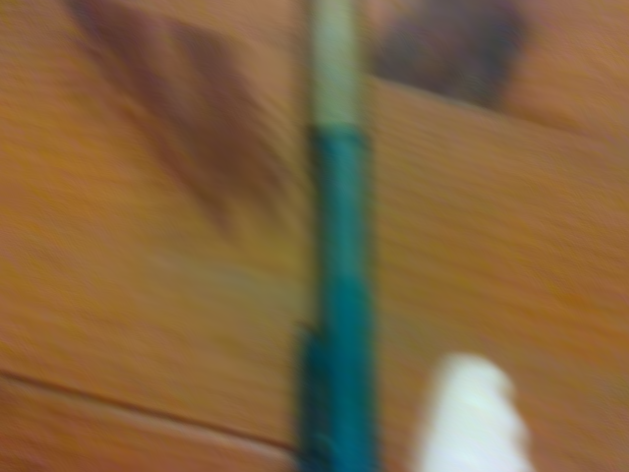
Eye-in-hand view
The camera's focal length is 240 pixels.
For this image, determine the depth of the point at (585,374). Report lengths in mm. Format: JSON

{"value_mm": 66}

